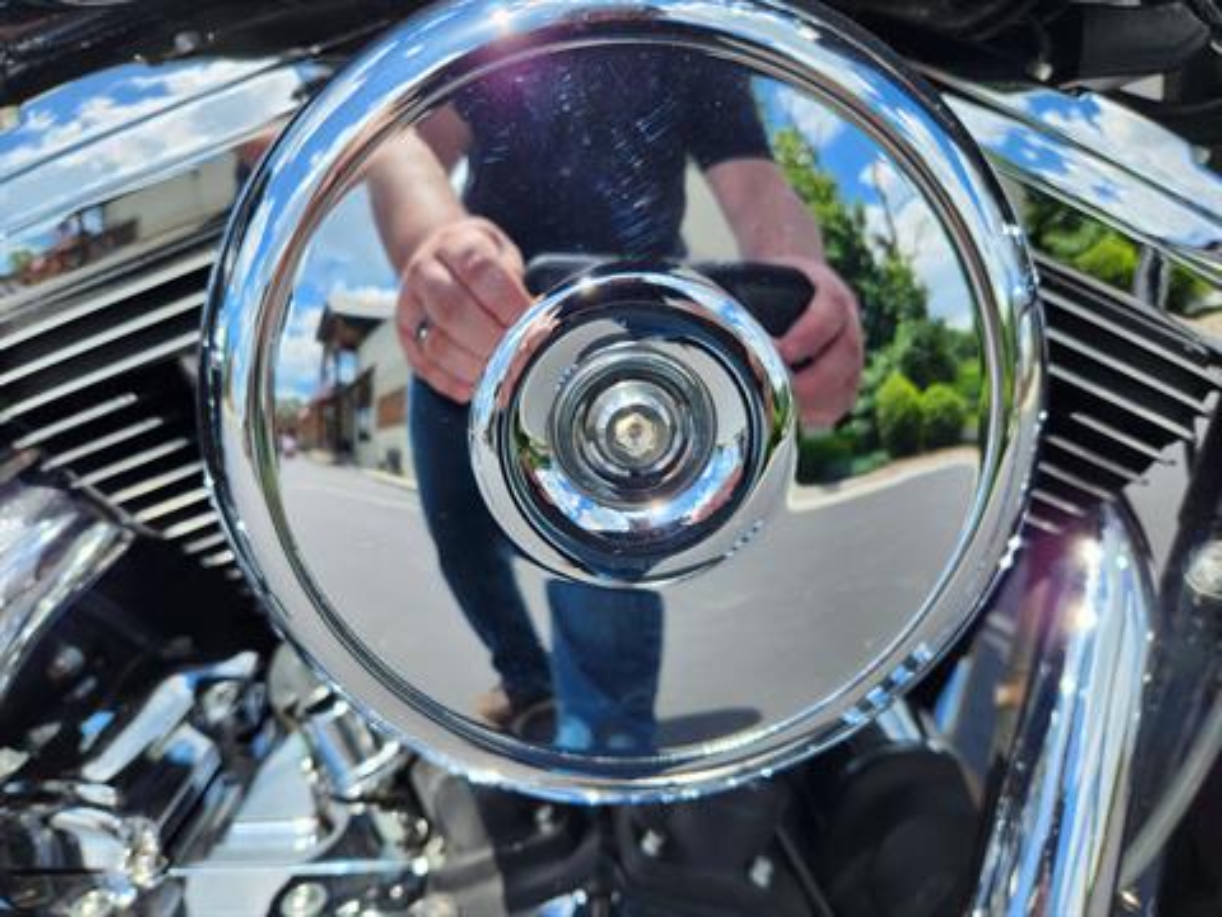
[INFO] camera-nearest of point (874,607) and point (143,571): point (874,607)
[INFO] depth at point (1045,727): 22 inches
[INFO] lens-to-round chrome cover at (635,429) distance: 20 inches
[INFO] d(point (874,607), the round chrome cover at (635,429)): 3 inches
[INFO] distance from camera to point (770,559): 21 inches
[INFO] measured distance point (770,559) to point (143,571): 8 inches
